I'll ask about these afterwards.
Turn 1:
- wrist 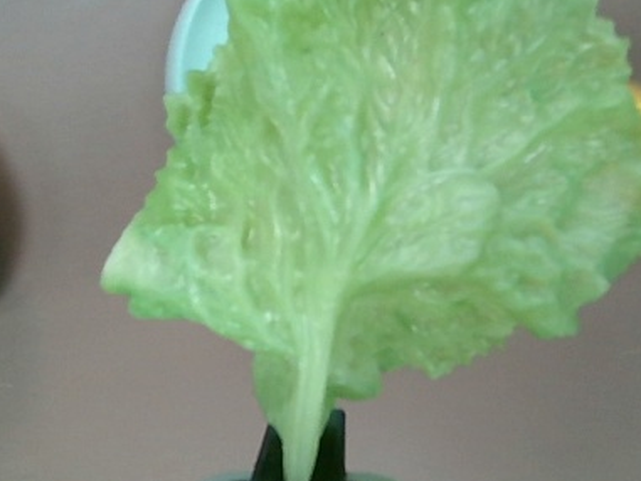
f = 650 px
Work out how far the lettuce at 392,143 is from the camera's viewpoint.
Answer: Approx. 0.138 m.
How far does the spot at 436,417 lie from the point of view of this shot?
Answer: Approx. 0.489 m.
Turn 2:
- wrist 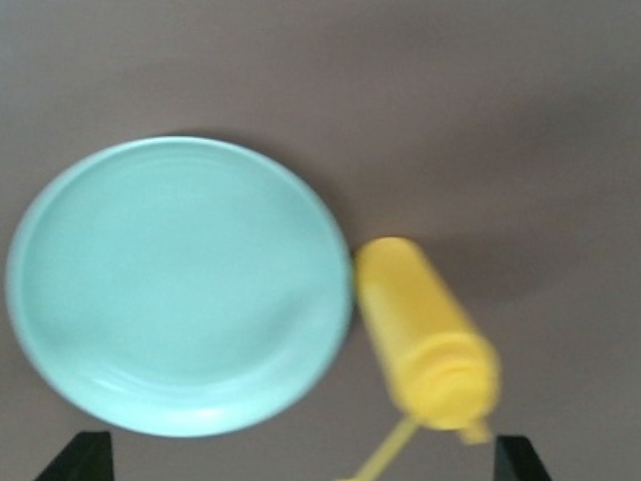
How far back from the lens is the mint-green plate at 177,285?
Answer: Approx. 0.418 m.
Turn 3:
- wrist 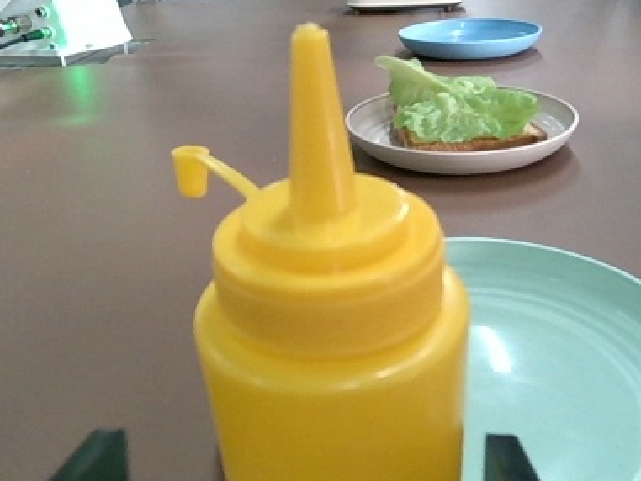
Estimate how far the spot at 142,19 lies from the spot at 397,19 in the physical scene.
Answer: Approx. 0.559 m.
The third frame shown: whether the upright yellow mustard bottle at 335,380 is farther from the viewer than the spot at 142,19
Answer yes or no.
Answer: No.
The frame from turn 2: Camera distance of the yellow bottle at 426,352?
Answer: Approx. 0.300 m.
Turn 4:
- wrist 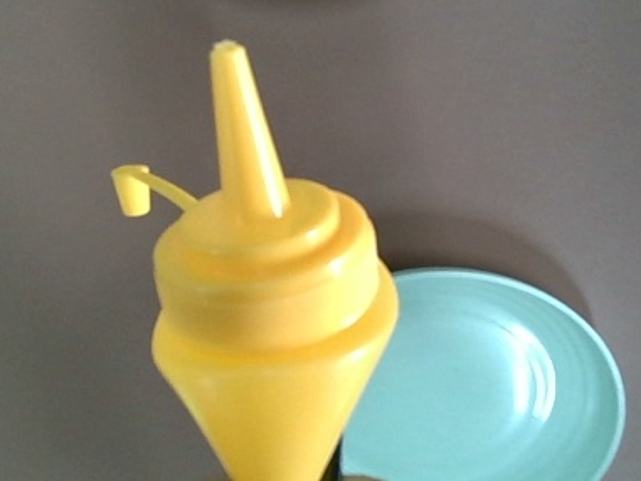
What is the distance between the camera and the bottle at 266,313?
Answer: Approx. 0.099 m.
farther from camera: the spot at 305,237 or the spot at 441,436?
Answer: The spot at 441,436.
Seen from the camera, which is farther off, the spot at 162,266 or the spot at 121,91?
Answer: The spot at 121,91.
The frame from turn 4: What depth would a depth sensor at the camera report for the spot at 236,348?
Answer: Approx. 0.101 m.
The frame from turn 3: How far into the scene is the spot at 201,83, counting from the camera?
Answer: Approx. 0.834 m.
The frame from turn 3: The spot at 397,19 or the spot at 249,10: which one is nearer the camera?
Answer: The spot at 397,19.
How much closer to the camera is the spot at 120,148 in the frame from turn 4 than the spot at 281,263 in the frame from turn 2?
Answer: 0.093 m.
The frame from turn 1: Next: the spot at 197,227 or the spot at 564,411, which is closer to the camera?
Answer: The spot at 197,227.
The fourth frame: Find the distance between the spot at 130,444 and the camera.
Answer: Approx. 0.418 m.
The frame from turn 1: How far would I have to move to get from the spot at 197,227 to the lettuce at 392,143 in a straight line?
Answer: Approx. 0.049 m.
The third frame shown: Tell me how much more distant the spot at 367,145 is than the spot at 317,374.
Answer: Approx. 0.426 m.
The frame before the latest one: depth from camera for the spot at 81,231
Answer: Approx. 0.467 m.
